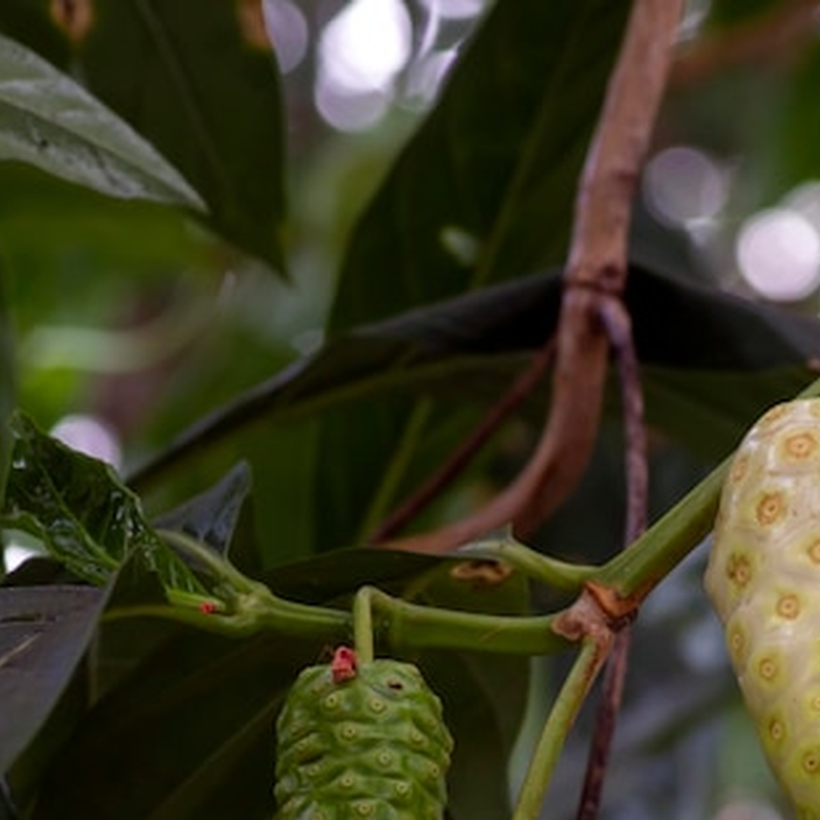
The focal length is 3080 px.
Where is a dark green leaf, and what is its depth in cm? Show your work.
Location: (83, 511)
Opposite edges: (14, 456), (202, 591)
Size in the image = √((202 - 14)² + (591 - 456)²) = 231 px
Real size ≈ 4.5 cm
Distance from the camera = focal length · real size / size in the image = 3080 · 4.5 / 231 = 60.0 cm
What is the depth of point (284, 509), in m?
0.884
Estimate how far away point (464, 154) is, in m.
0.887
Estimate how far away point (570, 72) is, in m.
0.877
